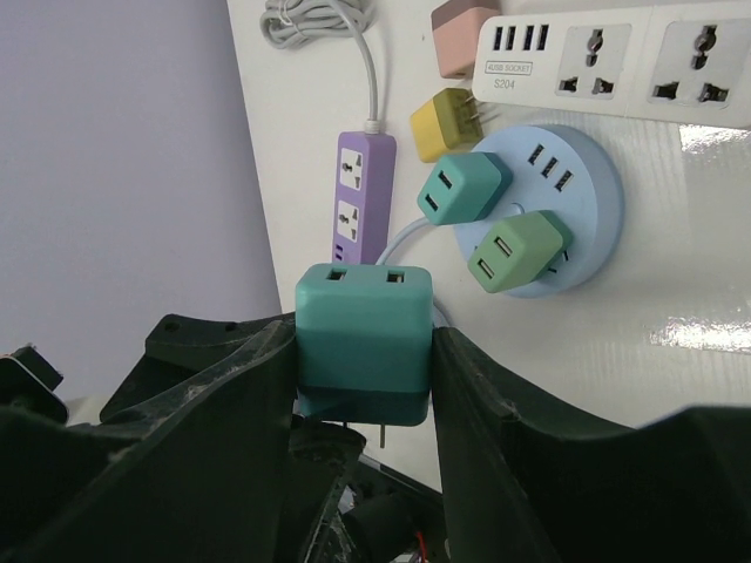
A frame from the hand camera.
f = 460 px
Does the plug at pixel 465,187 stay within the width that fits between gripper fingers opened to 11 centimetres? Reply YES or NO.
YES
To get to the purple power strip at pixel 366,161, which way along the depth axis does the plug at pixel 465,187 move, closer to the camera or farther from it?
farther
